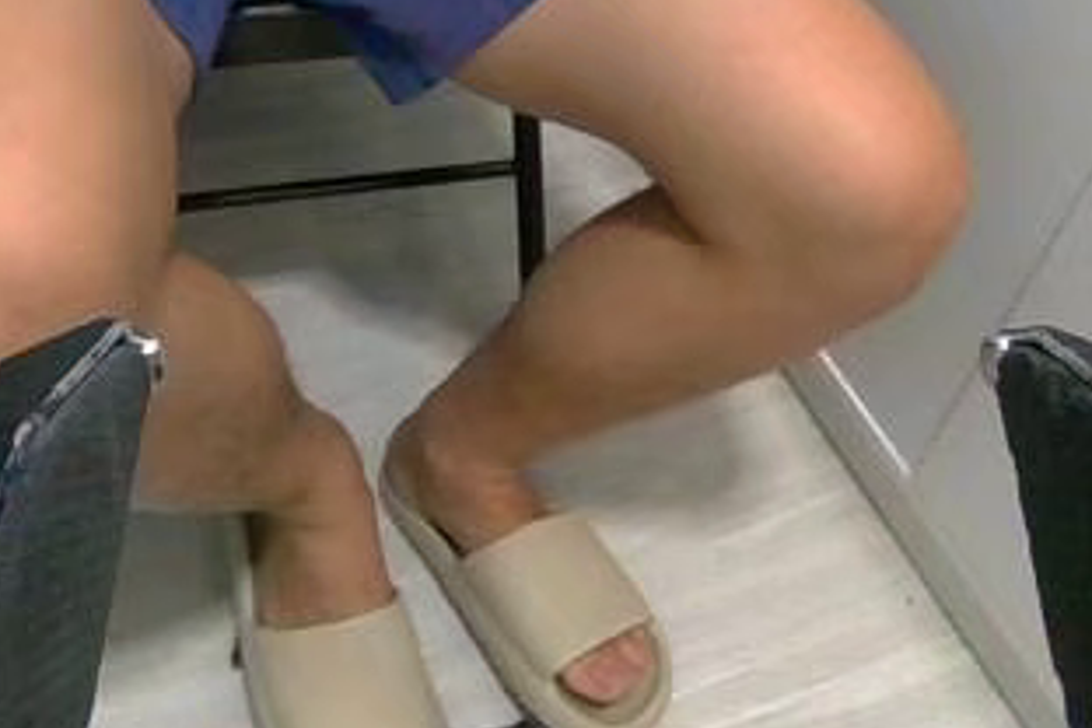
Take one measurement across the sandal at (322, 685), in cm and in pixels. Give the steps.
Physical size ≈ 10.4 cm
Opposite edges: (248, 710), (417, 654)
Apparent size = √((417 - 248)² + (710 - 654)²) = 178 px
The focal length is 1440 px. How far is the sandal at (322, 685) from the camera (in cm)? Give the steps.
Distance from the camera = focal length × physical size / apparent size = 1440 × 10.4 / 178 = 84.1 cm
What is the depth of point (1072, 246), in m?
0.794
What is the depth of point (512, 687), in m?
0.893
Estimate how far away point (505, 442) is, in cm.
86.1
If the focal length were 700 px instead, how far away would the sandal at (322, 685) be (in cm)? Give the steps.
Distance from the camera = focal length × physical size / apparent size = 700 × 10.4 / 178 = 40.9 cm
